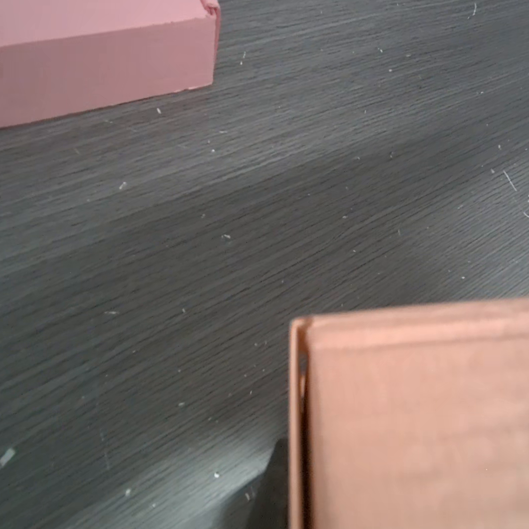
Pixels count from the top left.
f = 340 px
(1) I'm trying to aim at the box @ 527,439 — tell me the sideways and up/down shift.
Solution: right: 34 mm; up: 43 mm
